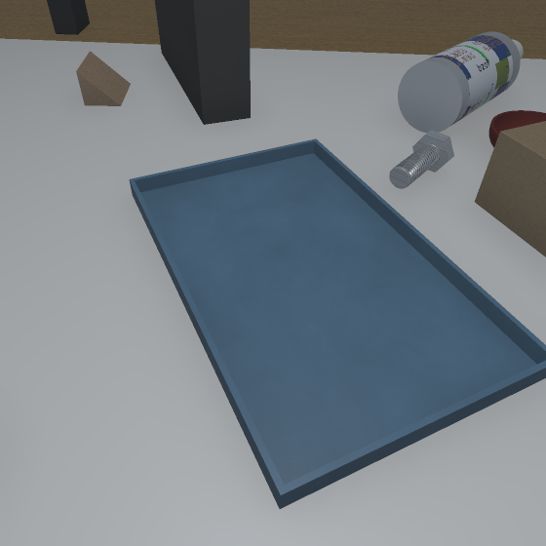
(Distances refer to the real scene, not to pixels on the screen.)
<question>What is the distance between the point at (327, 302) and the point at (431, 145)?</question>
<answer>8 inches.</answer>
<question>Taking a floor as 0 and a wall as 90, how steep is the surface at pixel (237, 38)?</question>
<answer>90 deg.</answer>
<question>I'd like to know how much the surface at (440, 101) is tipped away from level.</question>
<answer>90 deg.</answer>
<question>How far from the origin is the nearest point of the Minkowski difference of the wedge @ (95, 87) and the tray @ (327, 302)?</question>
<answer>7 inches.</answer>
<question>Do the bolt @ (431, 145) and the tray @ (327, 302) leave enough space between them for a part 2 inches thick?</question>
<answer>No.</answer>
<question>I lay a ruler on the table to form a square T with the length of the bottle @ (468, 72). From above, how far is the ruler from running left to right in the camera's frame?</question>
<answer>42 deg.</answer>
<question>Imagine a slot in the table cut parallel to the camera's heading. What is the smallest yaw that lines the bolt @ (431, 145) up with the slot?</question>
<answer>39 deg.</answer>
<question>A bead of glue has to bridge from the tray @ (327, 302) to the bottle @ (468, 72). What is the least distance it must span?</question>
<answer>5 inches.</answer>
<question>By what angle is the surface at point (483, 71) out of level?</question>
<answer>52 deg.</answer>
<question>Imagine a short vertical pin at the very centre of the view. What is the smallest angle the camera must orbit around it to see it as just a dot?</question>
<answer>47 deg.</answer>
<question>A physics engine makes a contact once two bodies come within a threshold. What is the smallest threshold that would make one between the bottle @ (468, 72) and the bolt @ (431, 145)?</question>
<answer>2 inches.</answer>
